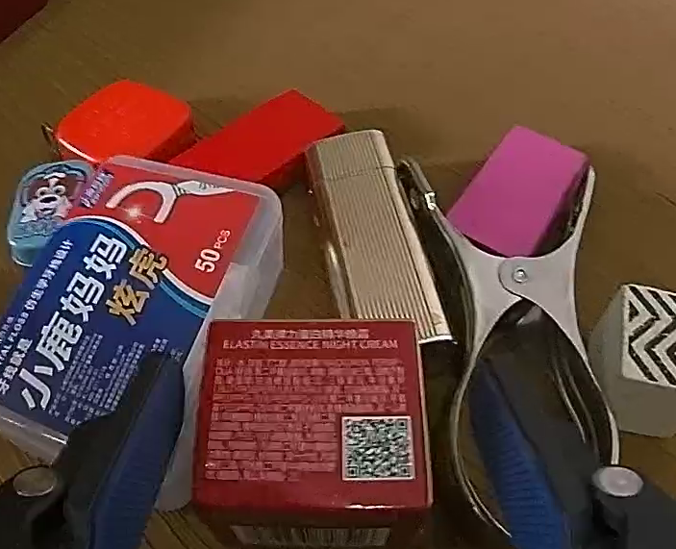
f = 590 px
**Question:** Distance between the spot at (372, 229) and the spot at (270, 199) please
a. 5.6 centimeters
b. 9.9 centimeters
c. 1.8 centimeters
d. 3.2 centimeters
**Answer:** d. 3.2 centimeters

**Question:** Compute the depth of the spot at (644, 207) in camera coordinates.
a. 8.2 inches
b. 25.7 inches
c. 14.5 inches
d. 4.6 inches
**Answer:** a. 8.2 inches

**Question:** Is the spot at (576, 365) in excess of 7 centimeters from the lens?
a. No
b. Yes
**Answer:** b. Yes

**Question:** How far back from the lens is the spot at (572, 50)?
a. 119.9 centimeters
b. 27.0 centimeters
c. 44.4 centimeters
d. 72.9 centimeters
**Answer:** b. 27.0 centimeters

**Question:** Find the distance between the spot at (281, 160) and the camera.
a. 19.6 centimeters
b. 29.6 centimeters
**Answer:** a. 19.6 centimeters

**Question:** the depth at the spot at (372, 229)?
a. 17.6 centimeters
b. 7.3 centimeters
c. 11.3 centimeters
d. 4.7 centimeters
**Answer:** a. 17.6 centimeters

